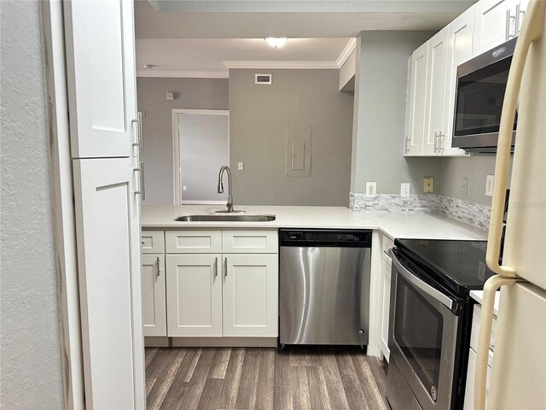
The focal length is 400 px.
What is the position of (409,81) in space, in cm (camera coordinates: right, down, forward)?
(102, -92, 297)

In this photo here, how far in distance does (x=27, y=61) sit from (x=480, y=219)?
7.94 ft

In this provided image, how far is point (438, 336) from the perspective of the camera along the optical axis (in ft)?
4.92

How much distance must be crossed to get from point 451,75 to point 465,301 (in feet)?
4.81

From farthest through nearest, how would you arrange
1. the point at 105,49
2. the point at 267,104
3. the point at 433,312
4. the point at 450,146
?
the point at 267,104 > the point at 450,146 > the point at 433,312 > the point at 105,49

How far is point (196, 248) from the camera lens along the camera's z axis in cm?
260

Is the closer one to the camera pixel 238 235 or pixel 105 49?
pixel 105 49

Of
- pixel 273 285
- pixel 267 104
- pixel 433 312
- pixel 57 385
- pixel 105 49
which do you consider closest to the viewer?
pixel 57 385

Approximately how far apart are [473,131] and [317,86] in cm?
368

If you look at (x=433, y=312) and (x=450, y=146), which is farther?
(x=450, y=146)

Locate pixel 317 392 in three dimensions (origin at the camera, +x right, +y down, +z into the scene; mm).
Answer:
(253, 1056, 2254)

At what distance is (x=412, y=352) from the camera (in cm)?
176

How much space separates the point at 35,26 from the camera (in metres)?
0.84

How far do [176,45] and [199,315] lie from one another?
3.11 m

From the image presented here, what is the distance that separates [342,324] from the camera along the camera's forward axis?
264 cm

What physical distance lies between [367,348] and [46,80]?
2462 mm

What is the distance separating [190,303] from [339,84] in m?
3.66

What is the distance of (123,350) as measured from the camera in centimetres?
135

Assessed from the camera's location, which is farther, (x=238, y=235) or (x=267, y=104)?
(x=267, y=104)

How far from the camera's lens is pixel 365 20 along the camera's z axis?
2730 mm

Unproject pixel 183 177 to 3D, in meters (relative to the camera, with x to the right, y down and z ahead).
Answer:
(-2.16, -0.67, 9.69)

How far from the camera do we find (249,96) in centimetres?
527

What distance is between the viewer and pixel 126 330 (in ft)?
4.51
